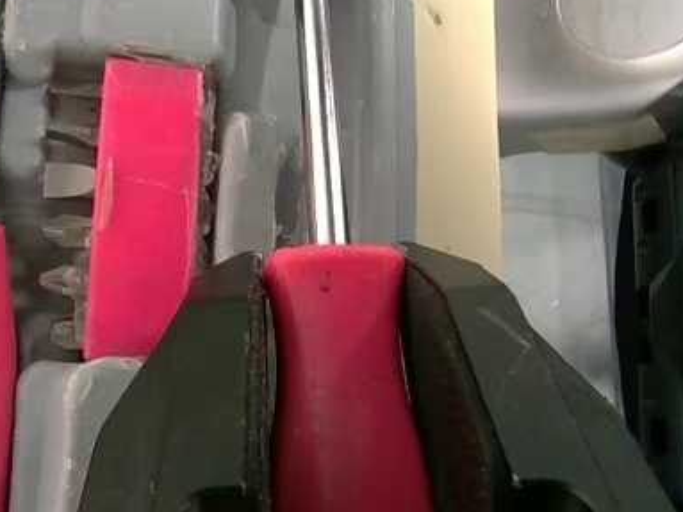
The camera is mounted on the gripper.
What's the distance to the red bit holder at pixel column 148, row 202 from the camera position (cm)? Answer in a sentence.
The red bit holder at pixel column 148, row 202 has a depth from the camera of 10.6 cm.
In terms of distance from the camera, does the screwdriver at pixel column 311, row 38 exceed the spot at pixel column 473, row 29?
Nope.
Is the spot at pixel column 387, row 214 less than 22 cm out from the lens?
Yep.
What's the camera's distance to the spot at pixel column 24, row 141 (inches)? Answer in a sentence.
The distance from the camera to the spot at pixel column 24, row 141 is 4.2 in.
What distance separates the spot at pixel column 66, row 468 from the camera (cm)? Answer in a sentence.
The spot at pixel column 66, row 468 sits 9.7 cm from the camera.
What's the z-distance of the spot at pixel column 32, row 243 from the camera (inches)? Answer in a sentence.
The z-distance from the camera to the spot at pixel column 32, row 243 is 4.2 in.
